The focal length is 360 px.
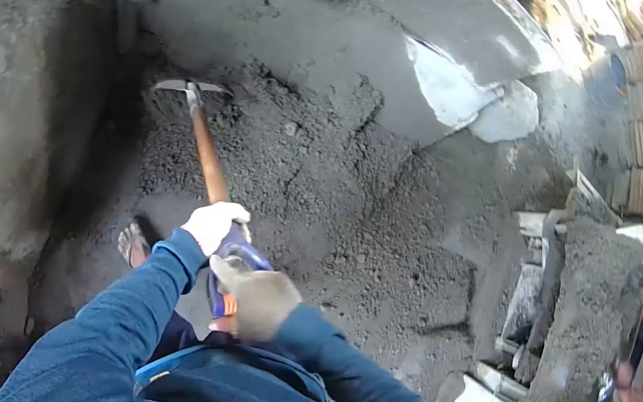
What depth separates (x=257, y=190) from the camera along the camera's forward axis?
50.53 inches

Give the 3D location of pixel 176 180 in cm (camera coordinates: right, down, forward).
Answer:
(-51.6, -8.0, 121.0)

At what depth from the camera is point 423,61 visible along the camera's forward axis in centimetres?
96.0

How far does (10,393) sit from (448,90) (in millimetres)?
1200

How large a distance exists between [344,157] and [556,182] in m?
1.273

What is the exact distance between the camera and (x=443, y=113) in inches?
45.73

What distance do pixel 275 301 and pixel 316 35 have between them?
0.799 m

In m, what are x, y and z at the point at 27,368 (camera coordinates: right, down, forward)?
(-0.254, 0.150, 0.212)

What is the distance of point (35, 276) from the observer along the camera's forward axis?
100.6 centimetres

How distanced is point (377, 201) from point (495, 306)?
747 mm

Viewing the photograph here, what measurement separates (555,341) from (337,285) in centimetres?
90.1

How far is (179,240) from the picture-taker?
49.7 centimetres

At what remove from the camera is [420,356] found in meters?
1.438

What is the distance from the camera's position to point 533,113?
1212 mm

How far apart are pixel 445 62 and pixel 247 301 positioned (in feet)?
2.743

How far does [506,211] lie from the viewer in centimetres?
151.6

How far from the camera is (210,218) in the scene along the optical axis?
0.551 metres

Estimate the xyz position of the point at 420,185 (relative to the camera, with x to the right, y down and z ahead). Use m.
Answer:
(0.437, -0.071, 1.541)
